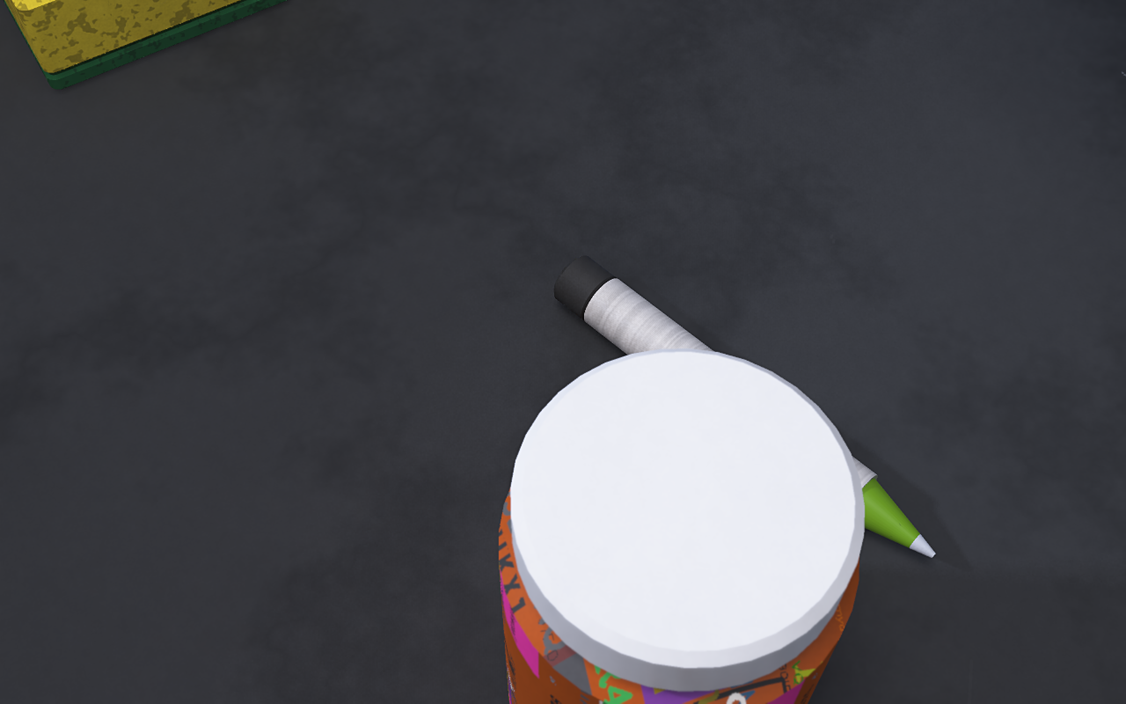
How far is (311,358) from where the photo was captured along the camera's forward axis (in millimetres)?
361

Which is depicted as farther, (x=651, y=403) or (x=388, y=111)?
(x=388, y=111)

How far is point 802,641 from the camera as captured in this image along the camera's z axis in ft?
0.727

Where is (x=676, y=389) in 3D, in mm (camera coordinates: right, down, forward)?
(20, 6, 239)

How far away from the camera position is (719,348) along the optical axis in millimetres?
364

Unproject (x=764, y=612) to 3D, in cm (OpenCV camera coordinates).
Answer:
(3.2, 4.1, 21.8)

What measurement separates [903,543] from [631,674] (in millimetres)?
125

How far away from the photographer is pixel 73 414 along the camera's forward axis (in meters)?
0.351

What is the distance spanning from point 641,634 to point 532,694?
50mm

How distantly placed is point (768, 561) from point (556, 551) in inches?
1.34

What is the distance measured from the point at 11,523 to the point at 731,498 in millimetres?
194

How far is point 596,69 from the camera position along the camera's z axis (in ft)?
1.369

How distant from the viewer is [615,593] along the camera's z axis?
0.219 meters

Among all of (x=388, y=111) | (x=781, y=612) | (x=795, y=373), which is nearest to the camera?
(x=781, y=612)

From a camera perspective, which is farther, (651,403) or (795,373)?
(795,373)

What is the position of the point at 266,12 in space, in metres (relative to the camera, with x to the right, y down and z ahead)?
(-0.092, -0.105, 0.429)

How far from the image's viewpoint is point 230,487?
1.118 feet

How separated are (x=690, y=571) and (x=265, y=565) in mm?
143

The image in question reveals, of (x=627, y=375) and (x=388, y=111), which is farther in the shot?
(x=388, y=111)

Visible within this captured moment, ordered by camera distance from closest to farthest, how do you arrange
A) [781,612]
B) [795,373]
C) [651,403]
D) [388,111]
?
[781,612] < [651,403] < [795,373] < [388,111]

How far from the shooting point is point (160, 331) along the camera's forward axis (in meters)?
0.365

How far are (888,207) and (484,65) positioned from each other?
12.8 cm

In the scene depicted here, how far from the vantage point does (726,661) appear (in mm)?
215
